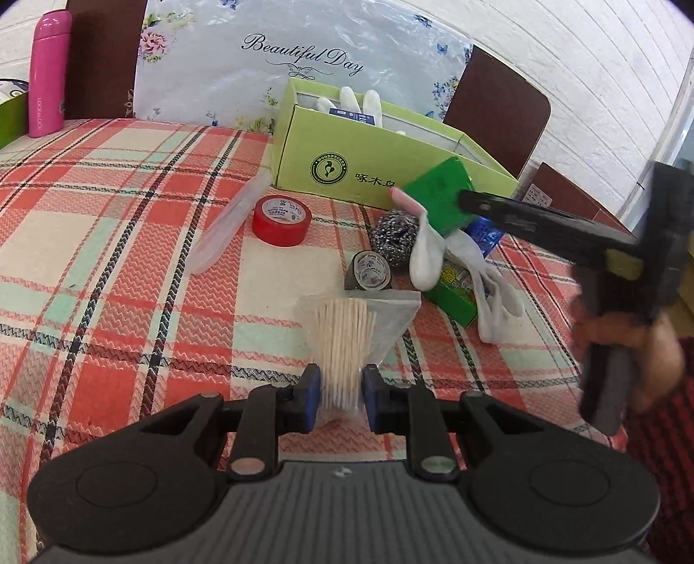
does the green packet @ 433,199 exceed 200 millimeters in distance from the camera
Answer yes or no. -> Yes
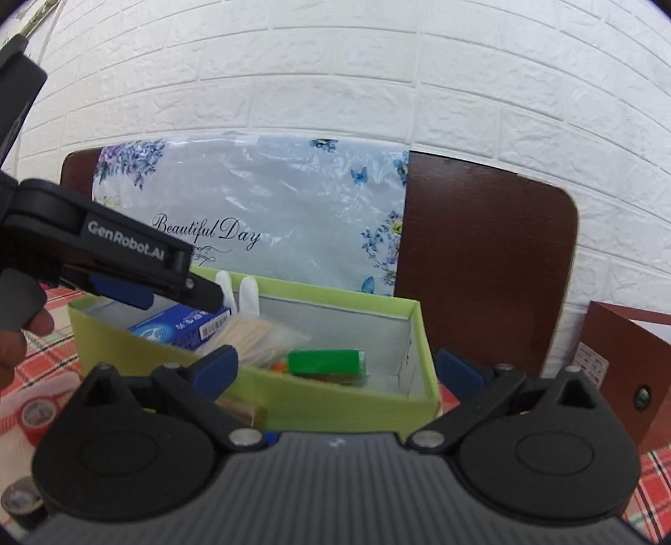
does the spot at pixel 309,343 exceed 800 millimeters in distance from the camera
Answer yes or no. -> No
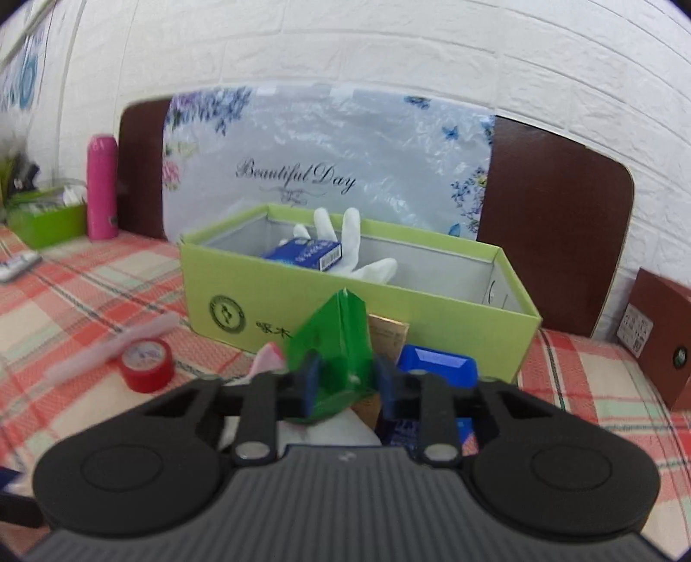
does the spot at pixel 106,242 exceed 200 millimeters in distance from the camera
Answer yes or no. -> Yes
